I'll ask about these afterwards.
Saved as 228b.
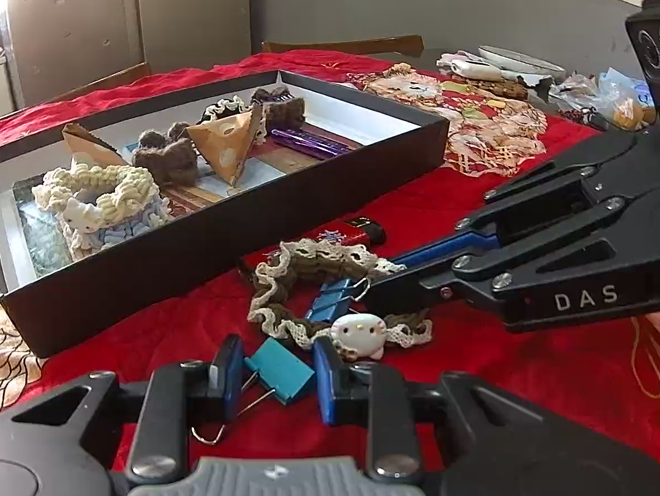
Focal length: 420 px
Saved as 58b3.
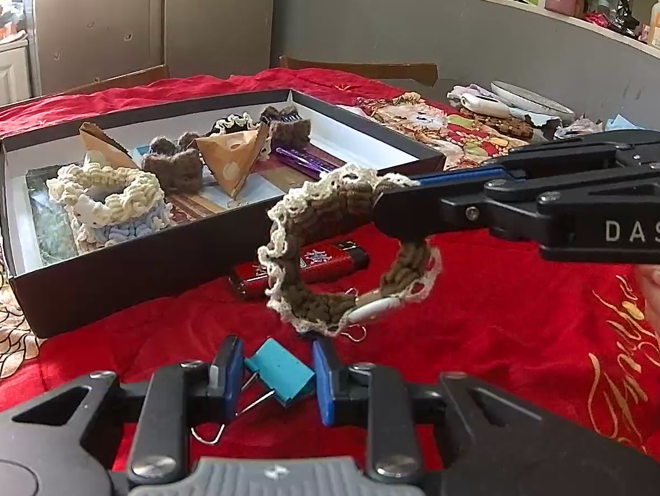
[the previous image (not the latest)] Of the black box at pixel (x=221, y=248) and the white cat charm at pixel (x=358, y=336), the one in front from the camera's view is the white cat charm.
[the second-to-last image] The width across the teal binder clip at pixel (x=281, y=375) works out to 1.7 cm.
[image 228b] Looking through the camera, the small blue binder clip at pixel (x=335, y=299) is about 17.7 cm away.
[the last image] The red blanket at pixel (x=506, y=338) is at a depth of 19.7 cm.
